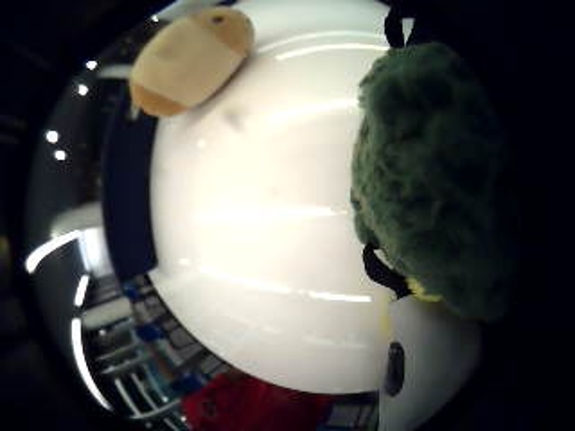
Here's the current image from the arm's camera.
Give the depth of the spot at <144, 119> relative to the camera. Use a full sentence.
From the lens, the spot at <144, 119> is about 18.2 centimetres away.
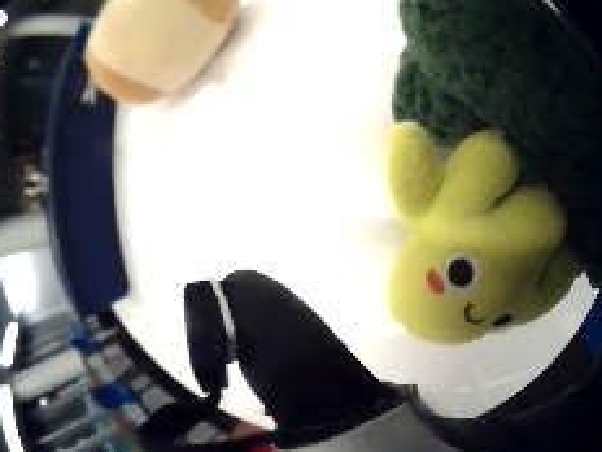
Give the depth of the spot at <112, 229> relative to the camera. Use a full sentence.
From the lens, the spot at <112, 229> is about 20.6 centimetres away.
